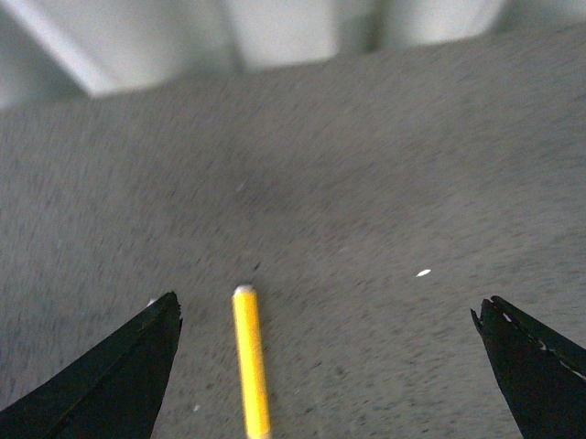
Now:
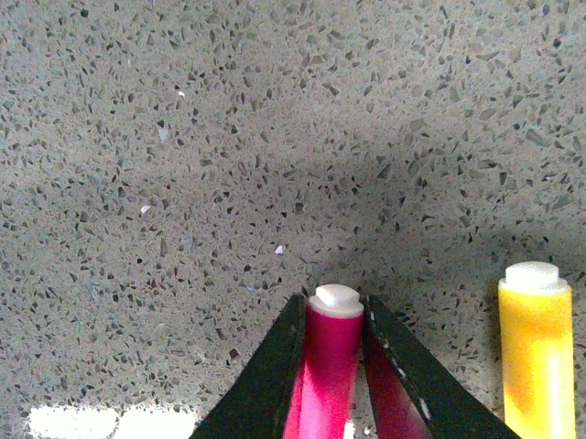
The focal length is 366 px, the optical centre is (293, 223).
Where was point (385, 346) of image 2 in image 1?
on the gripper
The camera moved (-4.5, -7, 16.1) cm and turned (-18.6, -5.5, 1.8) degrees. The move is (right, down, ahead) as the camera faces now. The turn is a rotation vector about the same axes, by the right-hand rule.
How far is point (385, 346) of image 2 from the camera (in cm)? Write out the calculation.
Same point in image 1: it moves with the camera, so can't triangulate
Depth ≈ 7.7 cm
